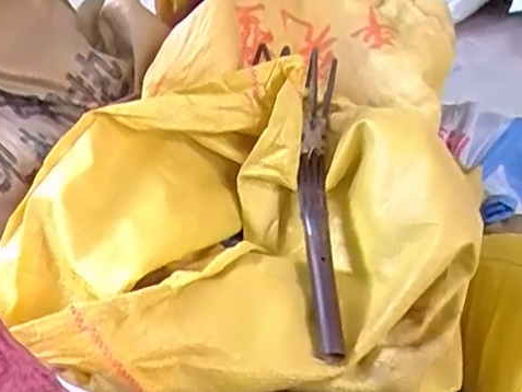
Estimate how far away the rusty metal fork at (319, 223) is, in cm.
47.8
